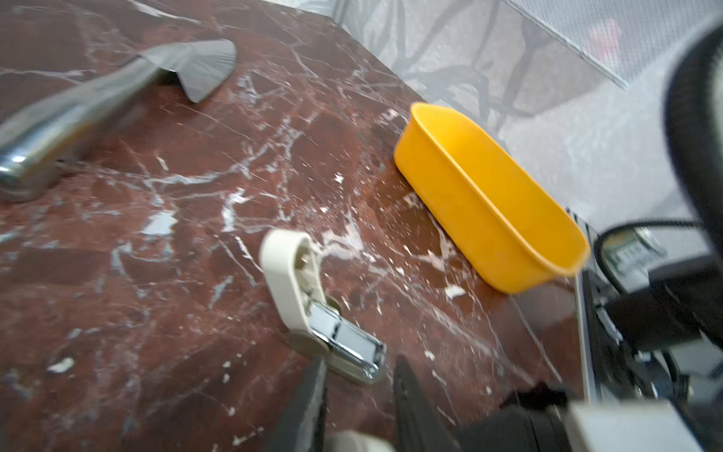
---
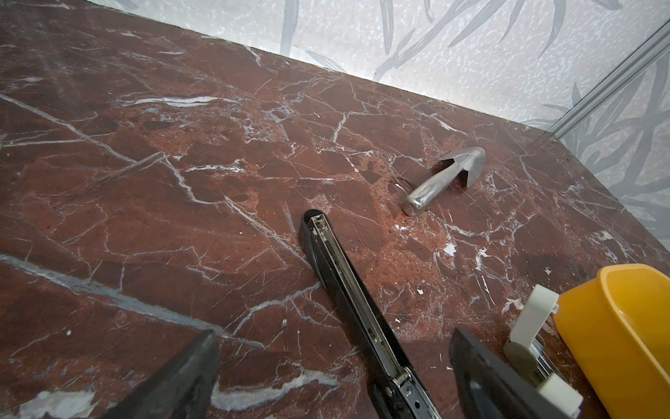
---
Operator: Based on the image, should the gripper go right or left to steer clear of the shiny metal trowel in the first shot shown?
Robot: right
